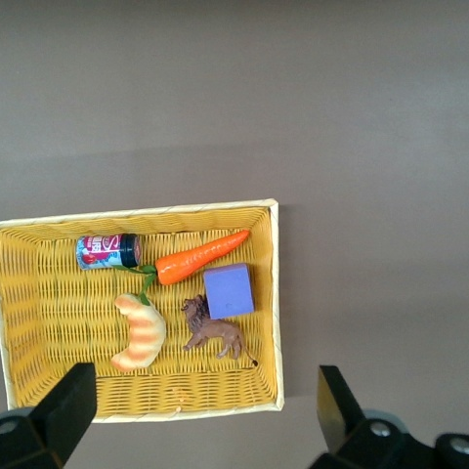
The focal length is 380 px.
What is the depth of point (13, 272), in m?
0.529
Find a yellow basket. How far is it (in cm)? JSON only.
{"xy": [59, 318], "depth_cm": 56.9}
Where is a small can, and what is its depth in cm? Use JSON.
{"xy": [117, 249], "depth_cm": 51.1}
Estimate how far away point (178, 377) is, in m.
0.573
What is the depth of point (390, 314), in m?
0.573
